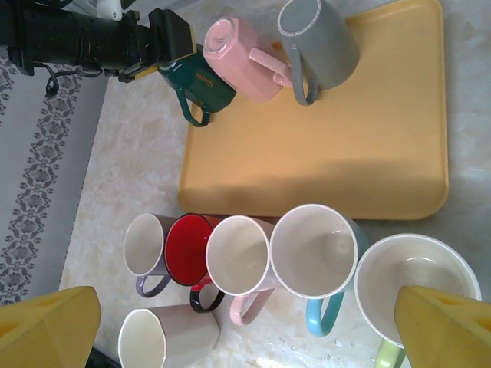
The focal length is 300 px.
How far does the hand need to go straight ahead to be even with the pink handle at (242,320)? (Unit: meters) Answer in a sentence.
Looking down the gripper's axis, the fingertips are behind the pink handle at (242,320) by 0.153 m.

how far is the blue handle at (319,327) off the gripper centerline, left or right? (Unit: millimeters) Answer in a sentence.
The lateral move that lines the hand up with the blue handle at (319,327) is 64 mm right.

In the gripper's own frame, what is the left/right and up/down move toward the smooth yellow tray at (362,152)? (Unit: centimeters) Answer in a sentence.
The in-plane displacement from the gripper axis to the smooth yellow tray at (362,152) amounts to 14.0 cm right and 4.7 cm down.

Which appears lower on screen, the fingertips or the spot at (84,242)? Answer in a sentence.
In the image, the fingertips appear lower than the spot at (84,242).

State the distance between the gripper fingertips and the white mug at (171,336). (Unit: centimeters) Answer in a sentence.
The separation between the fingertips and the white mug at (171,336) measures 28.9 cm.

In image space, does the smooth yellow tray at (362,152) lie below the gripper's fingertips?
No.

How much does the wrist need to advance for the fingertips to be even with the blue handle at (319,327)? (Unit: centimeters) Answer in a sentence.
Along the tool axis, the blue handle at (319,327) sits beyond the tool tip by 11.3 cm.

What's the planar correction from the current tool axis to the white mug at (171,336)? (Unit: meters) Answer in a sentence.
In the gripper frame, pointing the fingers straight at the white mug at (171,336) calls for a shift of 0.083 m left and 0.225 m down.

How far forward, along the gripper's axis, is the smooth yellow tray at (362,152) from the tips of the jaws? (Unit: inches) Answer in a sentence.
In the pointing direction, the distance still to close between the jaws and the smooth yellow tray at (362,152) is 10.7 in.

